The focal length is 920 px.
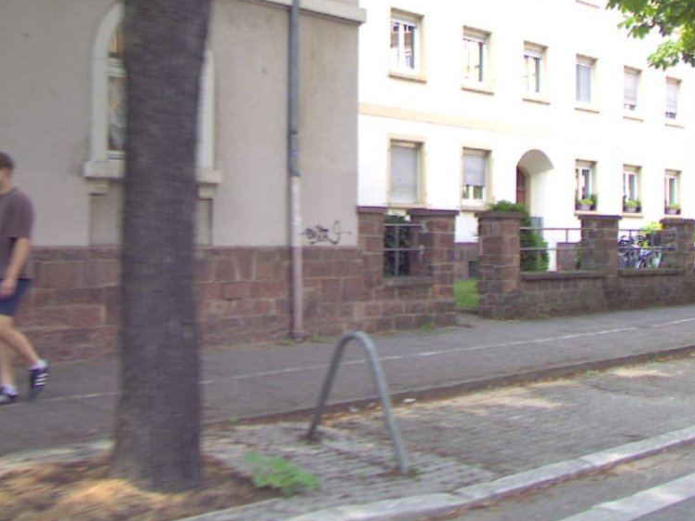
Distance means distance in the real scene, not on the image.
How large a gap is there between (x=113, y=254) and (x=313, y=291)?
9.55 feet

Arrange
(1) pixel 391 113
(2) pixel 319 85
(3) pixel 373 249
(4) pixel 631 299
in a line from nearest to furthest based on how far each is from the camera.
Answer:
(2) pixel 319 85 → (3) pixel 373 249 → (4) pixel 631 299 → (1) pixel 391 113

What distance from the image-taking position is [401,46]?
22022mm

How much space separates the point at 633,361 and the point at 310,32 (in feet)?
17.7

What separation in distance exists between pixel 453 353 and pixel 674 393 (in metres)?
2.35

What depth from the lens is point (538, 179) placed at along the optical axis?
26.7 metres

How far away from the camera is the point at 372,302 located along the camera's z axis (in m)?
12.3

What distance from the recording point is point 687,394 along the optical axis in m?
9.28

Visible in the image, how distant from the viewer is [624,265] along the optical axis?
17.3 m

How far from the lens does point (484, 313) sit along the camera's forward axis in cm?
1472

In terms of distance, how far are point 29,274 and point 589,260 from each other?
11921mm

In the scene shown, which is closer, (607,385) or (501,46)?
(607,385)

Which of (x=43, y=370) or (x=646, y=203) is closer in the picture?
(x=43, y=370)

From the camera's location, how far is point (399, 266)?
1371 centimetres

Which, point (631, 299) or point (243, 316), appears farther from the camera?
point (631, 299)

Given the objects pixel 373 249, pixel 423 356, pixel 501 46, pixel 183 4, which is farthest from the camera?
pixel 501 46

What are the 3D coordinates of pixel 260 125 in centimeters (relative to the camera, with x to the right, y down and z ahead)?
(-105, -155, 1089)

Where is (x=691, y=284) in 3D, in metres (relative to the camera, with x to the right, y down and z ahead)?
(6.61, 0.43, 18.74)

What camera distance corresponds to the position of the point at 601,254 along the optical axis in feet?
54.8

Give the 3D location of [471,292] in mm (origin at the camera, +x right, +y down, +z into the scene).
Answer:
(2220, 560, 17184)

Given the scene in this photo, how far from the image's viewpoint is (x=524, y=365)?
989 centimetres

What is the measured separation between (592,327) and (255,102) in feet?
19.8

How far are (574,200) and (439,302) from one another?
15.0 meters
